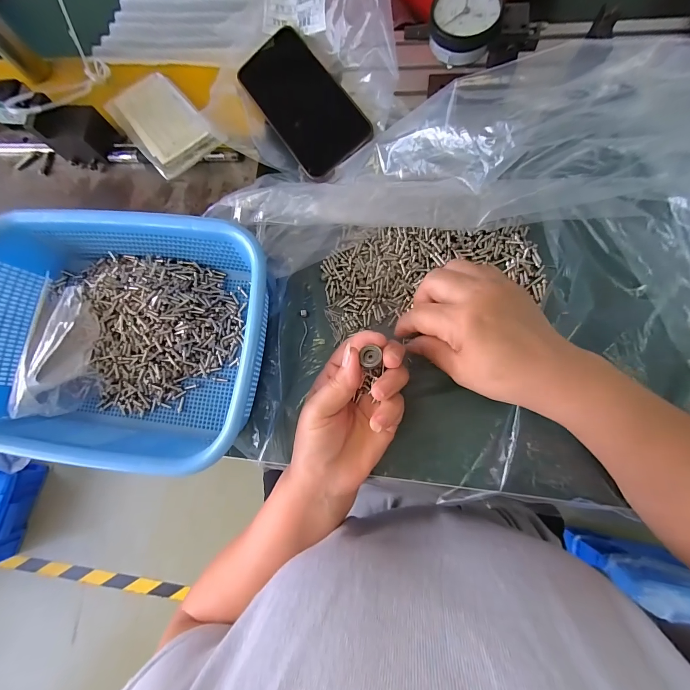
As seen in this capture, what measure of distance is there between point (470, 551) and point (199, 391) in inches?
10.60

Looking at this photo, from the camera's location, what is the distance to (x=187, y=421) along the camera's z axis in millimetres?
330

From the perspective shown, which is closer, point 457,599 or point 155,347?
point 457,599

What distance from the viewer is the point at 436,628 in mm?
179

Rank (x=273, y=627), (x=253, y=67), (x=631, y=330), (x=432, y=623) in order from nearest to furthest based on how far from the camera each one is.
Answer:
1. (x=432, y=623)
2. (x=273, y=627)
3. (x=631, y=330)
4. (x=253, y=67)

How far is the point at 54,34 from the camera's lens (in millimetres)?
491

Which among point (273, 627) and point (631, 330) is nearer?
point (273, 627)

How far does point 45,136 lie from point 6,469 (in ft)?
3.852

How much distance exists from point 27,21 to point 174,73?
317 millimetres

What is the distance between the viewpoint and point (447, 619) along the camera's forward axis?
18.2cm

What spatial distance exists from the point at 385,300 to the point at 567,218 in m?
0.178

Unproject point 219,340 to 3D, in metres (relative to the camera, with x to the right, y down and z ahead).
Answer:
(-0.123, -0.004, 0.329)

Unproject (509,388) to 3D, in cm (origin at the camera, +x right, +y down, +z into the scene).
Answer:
(11.6, 3.1, 23.6)

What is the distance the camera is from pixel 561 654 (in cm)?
15.8

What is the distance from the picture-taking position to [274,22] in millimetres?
352

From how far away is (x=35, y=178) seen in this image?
0.378 m

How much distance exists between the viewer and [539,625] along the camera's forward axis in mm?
170

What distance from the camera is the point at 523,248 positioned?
0.312 meters

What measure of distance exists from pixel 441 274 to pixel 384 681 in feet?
0.809

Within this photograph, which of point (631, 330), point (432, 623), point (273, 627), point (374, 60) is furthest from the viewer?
point (374, 60)

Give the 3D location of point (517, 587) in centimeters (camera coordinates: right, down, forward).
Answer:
(9.8, 13.8, 19.1)

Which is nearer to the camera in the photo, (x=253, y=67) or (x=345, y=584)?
(x=345, y=584)

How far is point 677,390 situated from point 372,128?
0.359 metres
